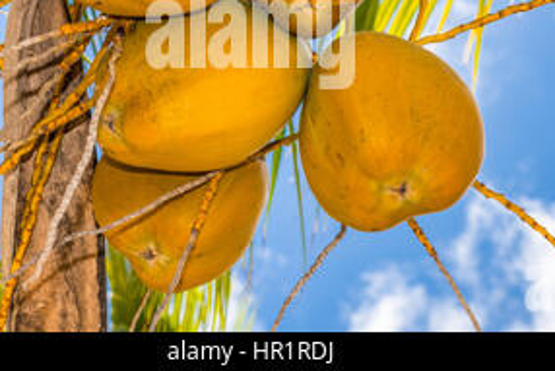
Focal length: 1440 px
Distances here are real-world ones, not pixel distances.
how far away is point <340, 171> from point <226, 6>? 0.20 m.
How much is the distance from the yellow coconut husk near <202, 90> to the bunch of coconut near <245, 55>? 0.05 m.
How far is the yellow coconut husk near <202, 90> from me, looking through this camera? 1.37 m.
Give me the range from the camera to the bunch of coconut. 1.39 m.
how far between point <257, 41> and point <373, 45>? 0.11 m.
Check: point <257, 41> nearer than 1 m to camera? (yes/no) No.
